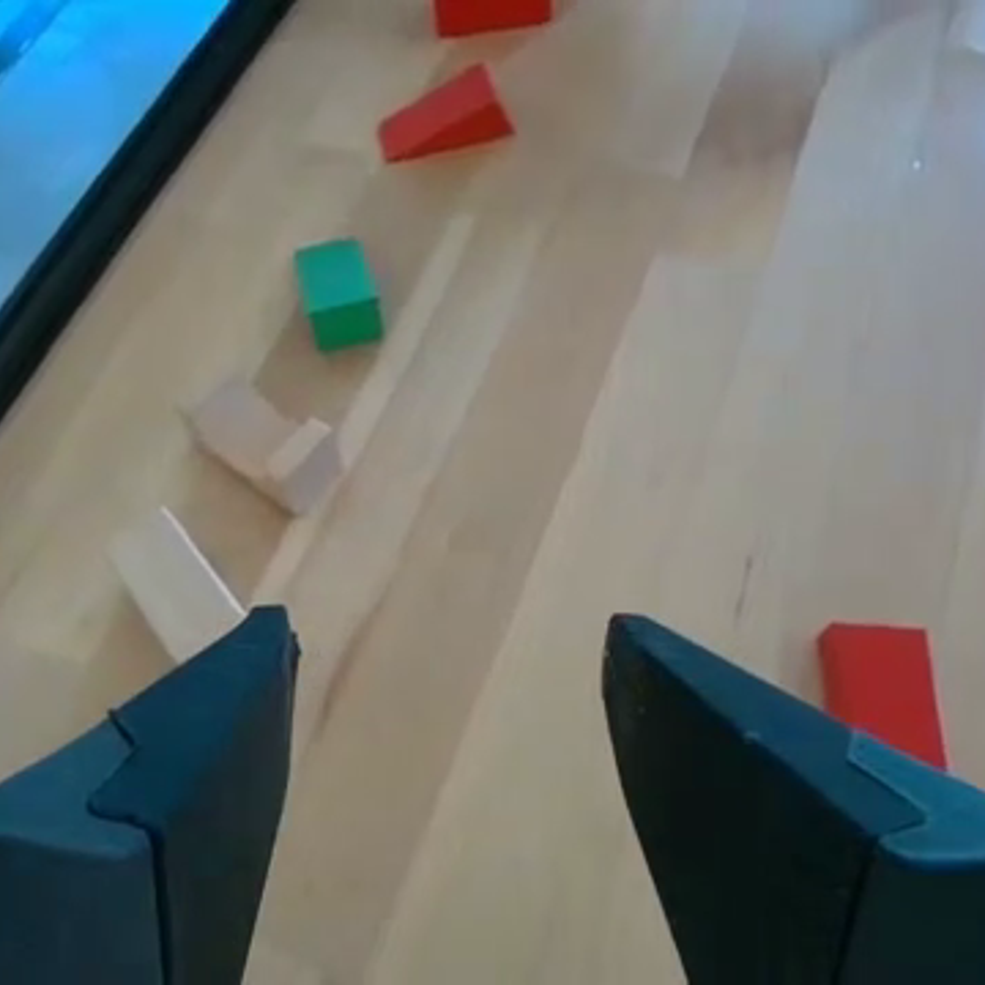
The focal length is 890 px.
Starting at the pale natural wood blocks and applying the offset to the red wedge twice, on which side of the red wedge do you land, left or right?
Right.
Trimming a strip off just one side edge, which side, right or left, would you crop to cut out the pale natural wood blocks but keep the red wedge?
Left.
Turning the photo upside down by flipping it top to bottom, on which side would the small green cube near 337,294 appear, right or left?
Left.
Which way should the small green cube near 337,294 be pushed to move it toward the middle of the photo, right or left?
Right.
